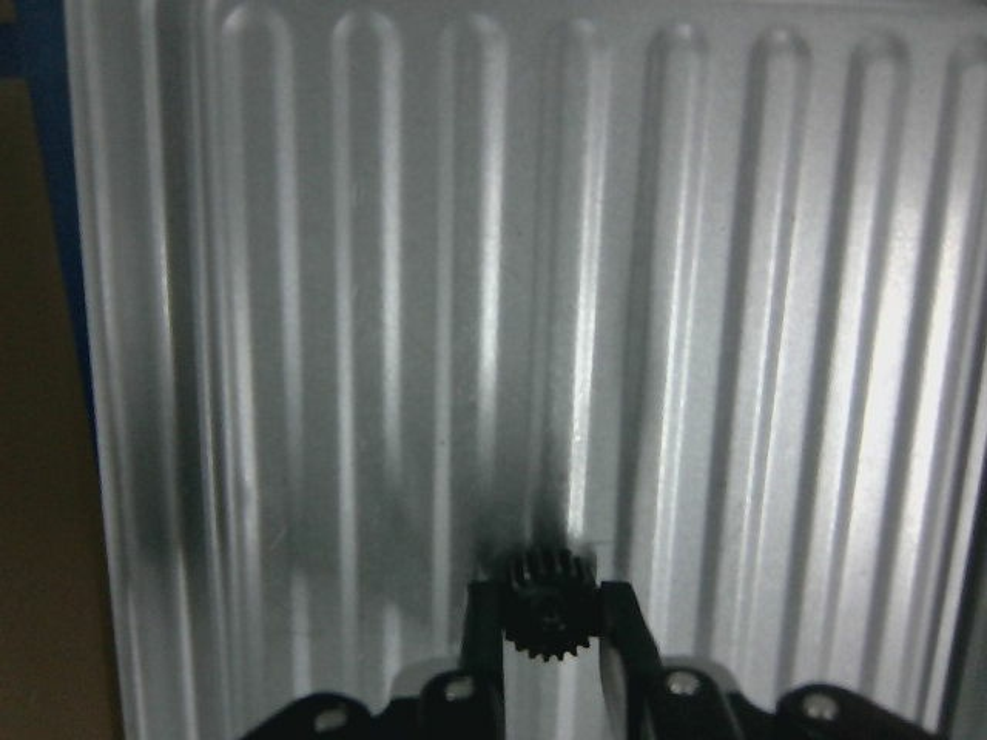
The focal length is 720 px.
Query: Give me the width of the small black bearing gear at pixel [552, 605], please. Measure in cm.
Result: I'd estimate 1.9 centimeters.
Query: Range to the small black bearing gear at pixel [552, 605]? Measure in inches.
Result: Depth: 5.8 inches.
